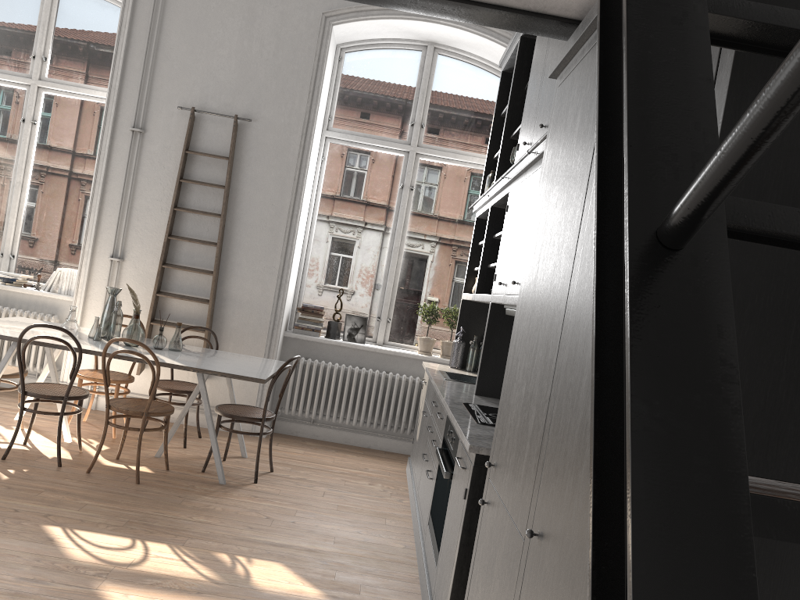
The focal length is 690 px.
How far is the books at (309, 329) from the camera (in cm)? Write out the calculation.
Edge pixels: (293, 329), (321, 330)
Real span ≈ 26.9 cm
Span in pixels = √((321 − 293)² + (330 − 329)²) = 28 px
Distance = focal length × real span ÷ span in pixels = 690 × 26.9 ÷ 28 = 662.9 cm
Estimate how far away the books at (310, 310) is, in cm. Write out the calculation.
Edge pixels: (297, 308), (324, 310)
Real span ≈ 25.2 cm
Span in pixels = √((324 − 297)² + (310 − 308)²) = 27 px
Distance = focal length × real span ÷ span in pixels = 690 × 25.2 ÷ 27 = 644.0 cm
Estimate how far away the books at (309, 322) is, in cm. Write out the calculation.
Edge pixels: (296, 319), (323, 324)
Real span ≈ 25.4 cm
Span in pixels = √((323 − 296)² + (324 − 319)²) = 27 px
Distance = focal length × real span ÷ span in pixels = 690 × 25.4 ÷ 27 = 649.1 cm
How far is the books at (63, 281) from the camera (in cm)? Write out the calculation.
Edge pixels: (66, 267), (65, 294)
Real span ≈ 25.7 cm
Span in pixels = √((66 − 65)² + (294 − 267)²) = 27 px
Distance = focal length × real span ÷ span in pixels = 690 × 25.7 ÷ 27 = 656.8 cm
